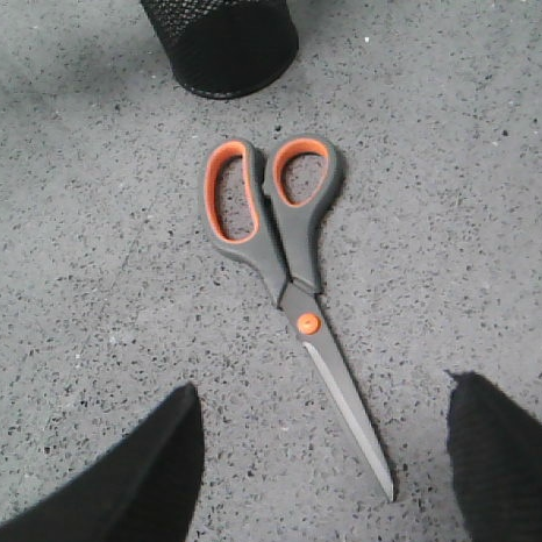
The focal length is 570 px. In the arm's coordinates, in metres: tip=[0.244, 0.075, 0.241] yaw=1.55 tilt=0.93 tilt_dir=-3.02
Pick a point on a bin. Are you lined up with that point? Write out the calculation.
Bin: at (222, 43)
Spot straight below the gripper: (396, 513)
Offset right in the image ≈ -0.072 m
Offset up in the image ≈ 0.253 m
Image right, in the arm's axes = (cos(yaw), sin(yaw)) = (cos(1.55), sin(1.55)) = (0.021, 1.000)
Image up, in the arm's axes = (-sin(yaw), cos(yaw)) = (-1.000, 0.021)
Move = offset right × image right + offset up × image up = -0.072 × (0.021, 1.000) + 0.253 × (-1.000, 0.021) = (-0.255, -0.067) m
Target = tip + move = (0.244, 0.075) + (-0.255, -0.067) = (-0.011, 0.008) m
Length of the move = √((-0.255)² + (-0.067)²) = 0.264 m
Lined up (within 0.02 m)? 0.264 ≥ 0.02, so no
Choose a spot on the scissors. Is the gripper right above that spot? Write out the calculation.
Scissors: at (289, 280)
Spot straight below the gripper: (396, 513)
Offset right in the image ≈ -0.039 m
Offset up in the image ≈ 0.103 m
Image right, in the arm's axes = (cos(yaw), sin(yaw)) = (cos(1.55), sin(1.55)) = (0.021, 1.000)
Image up, in the arm's axes = (-sin(yaw), cos(yaw)) = (-1.000, 0.021)
Move = offset right × image right + offset up × image up = -0.039 × (0.021, 1.000) + 0.103 × (-1.000, 0.021) = (-0.104, -0.037) m
Target = tip + move = (0.244, 0.075) + (-0.104, -0.037) = (0.140, 0.038) m
Length of the move = √((-0.104)² + (-0.037)²) = 0.110 m
Lined up (within 0.02 m)? 0.110 ≥ 0.02, so no
